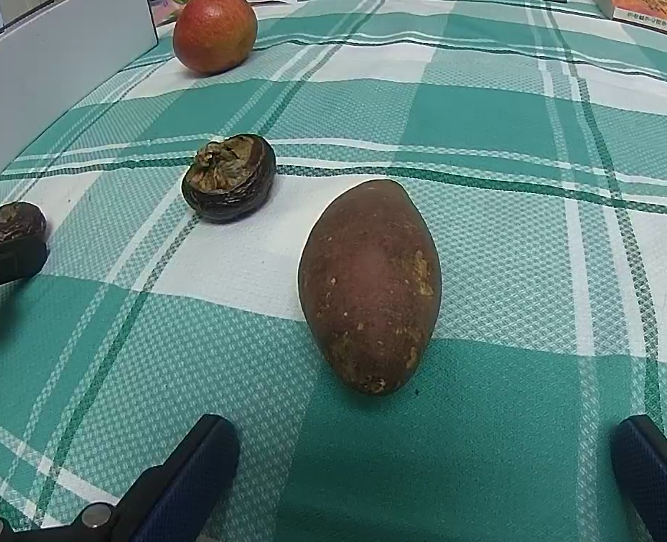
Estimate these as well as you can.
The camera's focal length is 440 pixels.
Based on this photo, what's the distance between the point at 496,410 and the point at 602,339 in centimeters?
4.2 cm
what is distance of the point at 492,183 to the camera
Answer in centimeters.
17.1 cm
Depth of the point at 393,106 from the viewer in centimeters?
22.7 cm
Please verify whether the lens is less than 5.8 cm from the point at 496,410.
no
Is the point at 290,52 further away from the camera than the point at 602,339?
yes
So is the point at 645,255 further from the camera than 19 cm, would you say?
no
